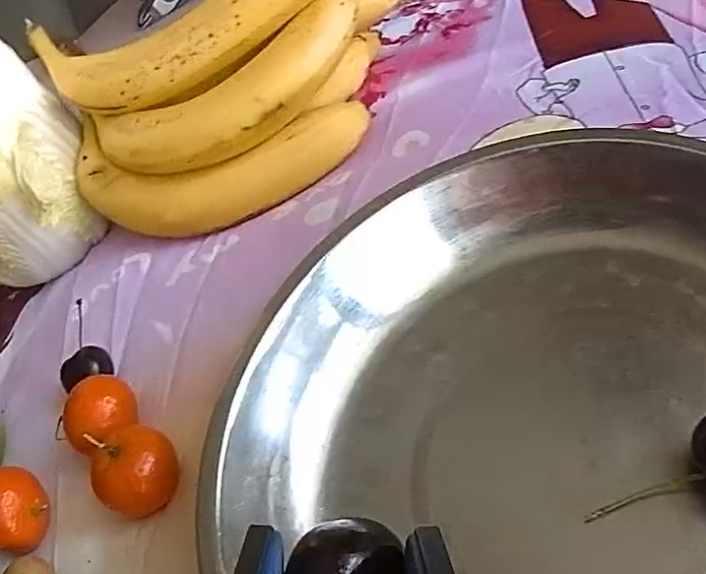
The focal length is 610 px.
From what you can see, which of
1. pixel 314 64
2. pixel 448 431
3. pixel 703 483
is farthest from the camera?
pixel 314 64

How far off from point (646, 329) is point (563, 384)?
3.6 centimetres

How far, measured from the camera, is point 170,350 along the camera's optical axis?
27.4cm

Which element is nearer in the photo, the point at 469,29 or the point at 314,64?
the point at 314,64

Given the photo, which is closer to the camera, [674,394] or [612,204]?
[674,394]

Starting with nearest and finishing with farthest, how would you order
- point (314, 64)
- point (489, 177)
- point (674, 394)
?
point (674, 394) < point (489, 177) < point (314, 64)

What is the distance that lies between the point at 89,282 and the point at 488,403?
24.5cm

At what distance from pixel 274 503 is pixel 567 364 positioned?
0.109m

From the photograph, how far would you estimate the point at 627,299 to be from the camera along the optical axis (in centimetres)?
20.0

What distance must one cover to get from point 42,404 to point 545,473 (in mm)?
253

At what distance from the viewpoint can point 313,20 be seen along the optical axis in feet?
0.986

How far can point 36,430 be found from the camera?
27.7 cm

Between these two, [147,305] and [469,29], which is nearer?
[147,305]

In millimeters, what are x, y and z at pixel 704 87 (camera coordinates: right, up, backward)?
(171, 105, -252)

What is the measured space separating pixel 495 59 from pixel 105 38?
0.617 m

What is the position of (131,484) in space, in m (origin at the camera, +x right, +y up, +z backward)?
(-0.083, -0.072, -0.206)

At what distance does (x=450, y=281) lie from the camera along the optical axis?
9.11 inches

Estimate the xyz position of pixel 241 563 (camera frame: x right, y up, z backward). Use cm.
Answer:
(-2.0, -4.9, -9.9)

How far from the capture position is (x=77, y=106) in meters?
0.333

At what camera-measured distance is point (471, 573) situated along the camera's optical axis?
163mm

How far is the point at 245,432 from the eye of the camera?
0.637 feet

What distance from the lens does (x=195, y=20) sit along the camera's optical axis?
0.285 meters

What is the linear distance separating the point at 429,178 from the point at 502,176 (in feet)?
0.091
